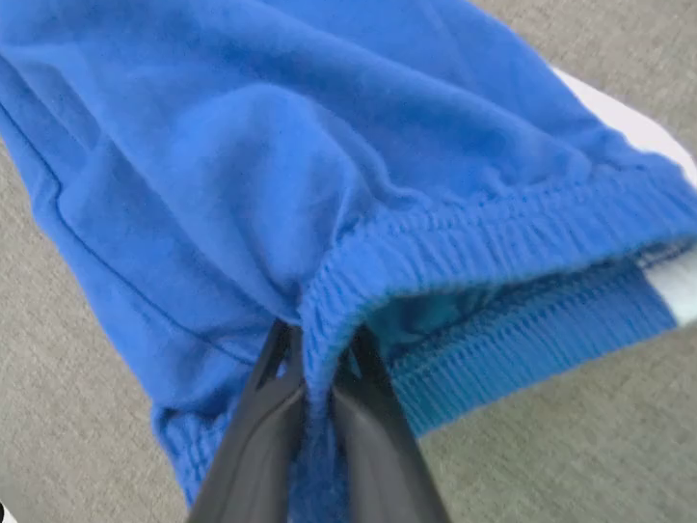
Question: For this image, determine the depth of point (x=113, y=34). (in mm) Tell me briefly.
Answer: The distance from the camera to point (x=113, y=34) is 145 mm.

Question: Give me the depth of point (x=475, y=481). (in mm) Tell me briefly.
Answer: The camera sees point (x=475, y=481) at a depth of 149 mm.

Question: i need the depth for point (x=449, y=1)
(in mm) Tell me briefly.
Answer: Point (x=449, y=1) appears at a camera distance of 148 mm.

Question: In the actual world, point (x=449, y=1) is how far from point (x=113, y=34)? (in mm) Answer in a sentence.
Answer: A string stretched from point (x=449, y=1) to point (x=113, y=34) would measure 106 mm.

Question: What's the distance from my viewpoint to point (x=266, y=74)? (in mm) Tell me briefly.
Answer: Judging by eye, point (x=266, y=74) is 143 mm from the camera.

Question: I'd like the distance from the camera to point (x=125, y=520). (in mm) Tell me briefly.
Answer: Along the camera's viewing axis, point (x=125, y=520) is 175 mm out.

